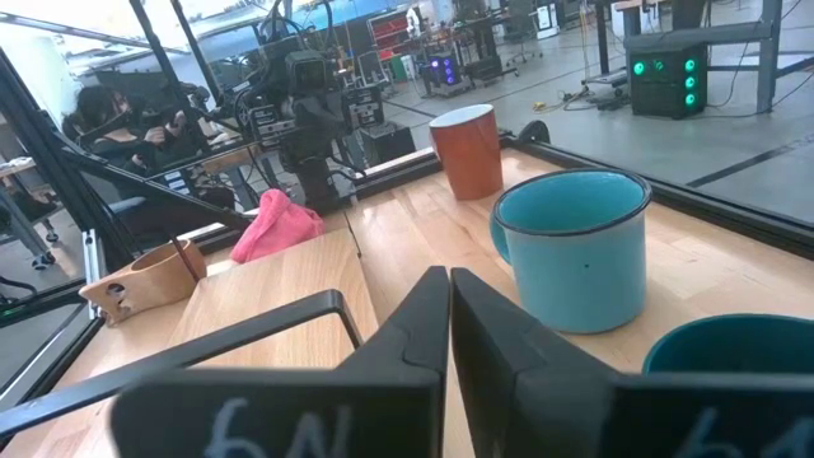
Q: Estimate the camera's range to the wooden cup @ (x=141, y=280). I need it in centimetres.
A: 56.3 centimetres
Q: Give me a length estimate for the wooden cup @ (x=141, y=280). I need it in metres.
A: 0.155 metres
